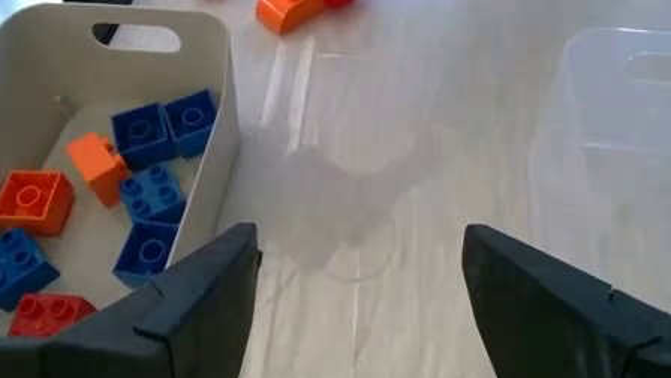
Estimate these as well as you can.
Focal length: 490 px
1. In this image, which is closer: the point at 574,178 or the point at 573,51?
the point at 573,51
2. Distance of the white tray @ 165,20 from the lens?
about 267 mm
3. The point at 214,188 — depth?
about 267 mm
4. Give me the depth of the point at 395,108.
about 333 mm
5. Estimate the camera's range to the point at 631,177.
about 303 mm
6. The point at 614,194: more than 410 mm from the lens or not?
no
7. Please give distance of the point at 399,263 from the white tray @ 165,20.
about 191 mm
